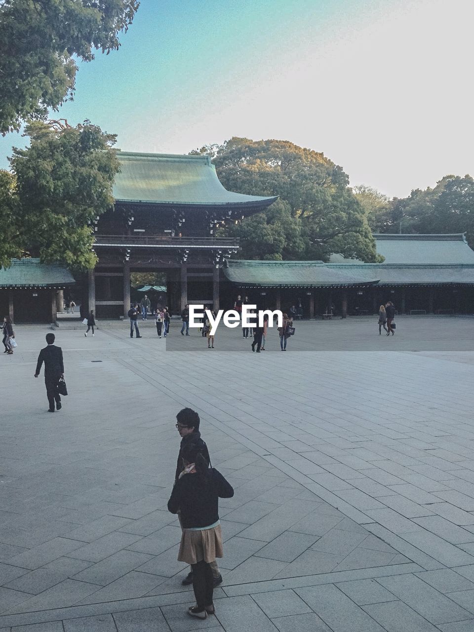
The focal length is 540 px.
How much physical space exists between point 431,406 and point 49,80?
990 cm

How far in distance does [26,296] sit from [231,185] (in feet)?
65.2

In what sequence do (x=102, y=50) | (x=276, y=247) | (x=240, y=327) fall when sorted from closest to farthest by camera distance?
(x=102, y=50), (x=240, y=327), (x=276, y=247)

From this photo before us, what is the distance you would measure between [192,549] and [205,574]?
0.24m

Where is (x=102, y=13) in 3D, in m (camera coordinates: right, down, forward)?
(-2.45, -5.54, 9.96)

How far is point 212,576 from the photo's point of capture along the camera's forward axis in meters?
4.32

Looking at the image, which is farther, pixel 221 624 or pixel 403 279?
pixel 403 279

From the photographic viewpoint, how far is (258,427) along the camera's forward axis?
9.77m

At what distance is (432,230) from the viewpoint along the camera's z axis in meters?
66.0

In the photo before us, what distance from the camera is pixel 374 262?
47031 mm

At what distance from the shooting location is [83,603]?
4336 mm

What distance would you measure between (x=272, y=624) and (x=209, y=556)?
66 centimetres

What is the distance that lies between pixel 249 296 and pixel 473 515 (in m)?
35.3

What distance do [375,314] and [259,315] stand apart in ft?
85.1

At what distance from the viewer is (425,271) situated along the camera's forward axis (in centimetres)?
4691

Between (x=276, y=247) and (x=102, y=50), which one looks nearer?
(x=102, y=50)

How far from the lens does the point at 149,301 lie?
54.4m

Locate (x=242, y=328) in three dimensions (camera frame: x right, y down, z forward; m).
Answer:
(0.32, 0.74, 33.16)

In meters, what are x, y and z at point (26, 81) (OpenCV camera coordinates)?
(-3.85, -4.29, 9.97)

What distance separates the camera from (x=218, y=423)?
10117 millimetres

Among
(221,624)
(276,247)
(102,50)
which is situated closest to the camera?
(221,624)

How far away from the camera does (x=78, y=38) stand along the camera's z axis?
9.89m
